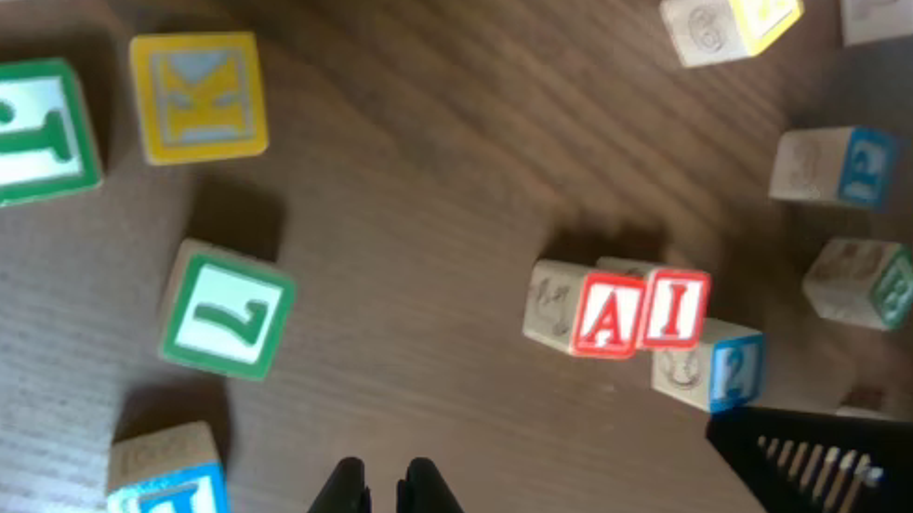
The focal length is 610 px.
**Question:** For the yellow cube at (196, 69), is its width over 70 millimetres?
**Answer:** No.

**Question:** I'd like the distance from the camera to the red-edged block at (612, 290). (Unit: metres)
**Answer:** 0.211 metres.

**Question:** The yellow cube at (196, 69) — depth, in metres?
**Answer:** 0.148 metres.

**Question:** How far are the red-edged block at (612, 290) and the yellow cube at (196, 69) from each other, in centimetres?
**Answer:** 15.2 centimetres.

